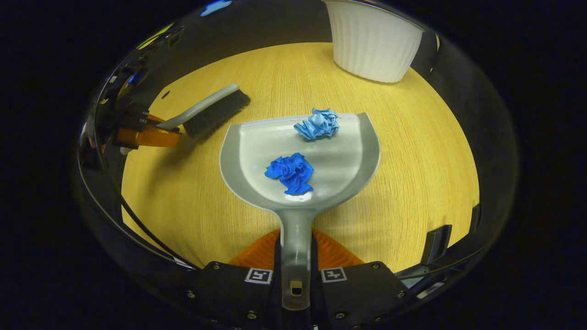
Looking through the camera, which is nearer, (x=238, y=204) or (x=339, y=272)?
(x=339, y=272)

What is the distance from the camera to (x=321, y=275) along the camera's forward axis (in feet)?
0.22

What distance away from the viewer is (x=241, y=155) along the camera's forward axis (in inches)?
7.97

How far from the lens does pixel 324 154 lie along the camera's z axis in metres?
0.18

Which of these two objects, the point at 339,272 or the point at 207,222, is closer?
the point at 339,272

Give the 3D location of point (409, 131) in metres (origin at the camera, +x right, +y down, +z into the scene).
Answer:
(0.203, -0.092, 0.185)

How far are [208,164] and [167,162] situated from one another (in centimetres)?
13.5

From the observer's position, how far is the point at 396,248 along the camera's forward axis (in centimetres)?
14.7

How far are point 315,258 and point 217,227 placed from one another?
0.16 m

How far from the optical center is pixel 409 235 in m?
0.15

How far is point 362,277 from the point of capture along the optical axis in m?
0.06

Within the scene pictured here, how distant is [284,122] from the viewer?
7.98 inches

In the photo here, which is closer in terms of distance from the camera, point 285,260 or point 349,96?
point 285,260

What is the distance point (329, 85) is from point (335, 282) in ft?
1.06

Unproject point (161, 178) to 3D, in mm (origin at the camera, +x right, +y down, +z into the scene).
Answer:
(-277, -1, 237)

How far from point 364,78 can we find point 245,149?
305 mm

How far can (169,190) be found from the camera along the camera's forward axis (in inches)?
8.91

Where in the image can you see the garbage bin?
[373, 43]

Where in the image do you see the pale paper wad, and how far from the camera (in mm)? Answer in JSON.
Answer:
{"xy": [317, 124], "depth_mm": 169}
